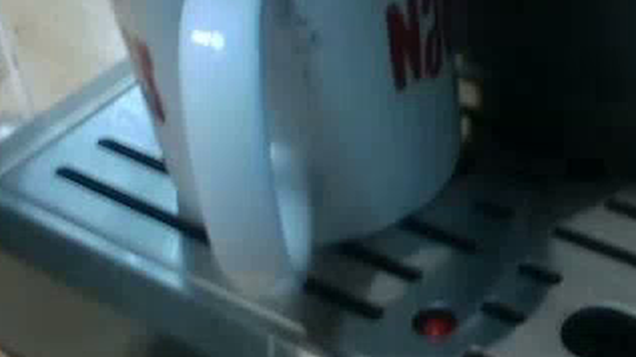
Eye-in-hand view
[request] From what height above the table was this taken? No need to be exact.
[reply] 0.26 m.
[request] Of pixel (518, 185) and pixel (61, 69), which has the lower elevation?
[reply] Pixel (61, 69).
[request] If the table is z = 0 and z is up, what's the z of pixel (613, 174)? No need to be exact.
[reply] 0.05 m.
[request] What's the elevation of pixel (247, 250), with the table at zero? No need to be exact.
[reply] 0.10 m.
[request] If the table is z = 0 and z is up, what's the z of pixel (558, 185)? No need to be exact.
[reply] 0.05 m.
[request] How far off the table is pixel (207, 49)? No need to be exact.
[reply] 0.13 m.
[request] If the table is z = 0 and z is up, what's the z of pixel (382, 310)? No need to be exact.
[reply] 0.05 m.
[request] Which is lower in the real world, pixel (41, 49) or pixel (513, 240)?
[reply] Pixel (41, 49).
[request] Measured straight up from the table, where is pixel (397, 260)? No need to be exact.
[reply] 0.06 m.
